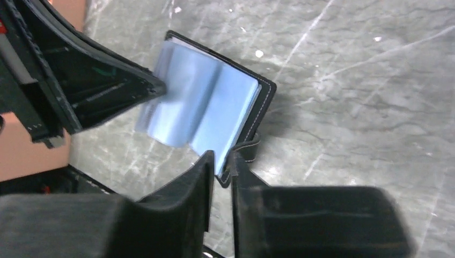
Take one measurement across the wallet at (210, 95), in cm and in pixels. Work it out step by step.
True size ≈ 9.7 cm
Edge pixels: (186, 143), (229, 59)
Size in pixels = √((229 − 186)² + (143 − 59)²) = 94 px
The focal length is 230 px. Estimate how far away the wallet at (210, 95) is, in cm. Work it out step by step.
Depth = focal length × true size / size in pixels = 230 × 9.7 / 94 = 23.7 cm
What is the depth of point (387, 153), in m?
0.18
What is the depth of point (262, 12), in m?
0.22
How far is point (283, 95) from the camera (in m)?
0.22
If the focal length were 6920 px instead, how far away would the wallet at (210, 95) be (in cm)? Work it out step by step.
Depth = focal length × true size / size in pixels = 6920 × 9.7 / 94 = 714.1 cm
